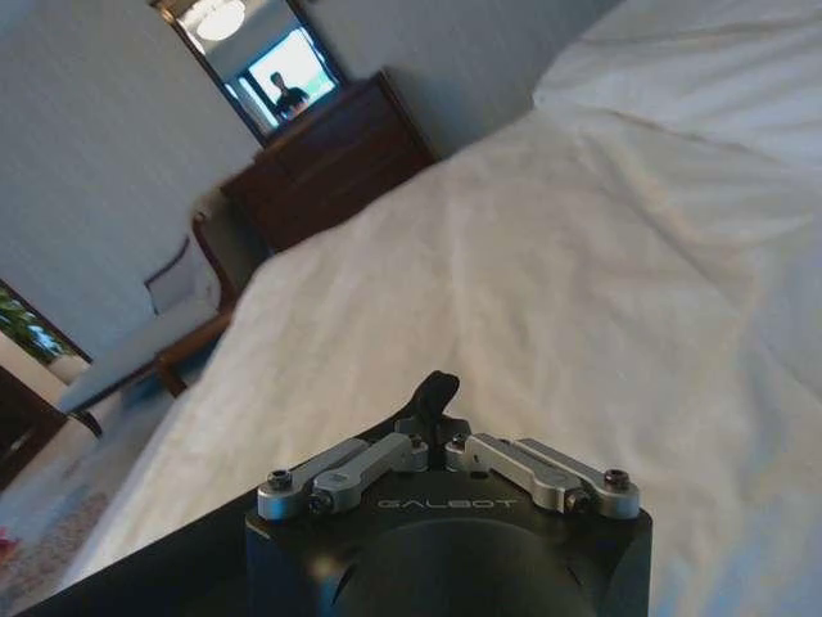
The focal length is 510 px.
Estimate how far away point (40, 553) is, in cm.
257.0
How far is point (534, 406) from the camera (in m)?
0.48
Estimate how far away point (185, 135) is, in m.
3.28
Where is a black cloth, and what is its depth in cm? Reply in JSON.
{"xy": [296, 97], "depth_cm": 315.2}
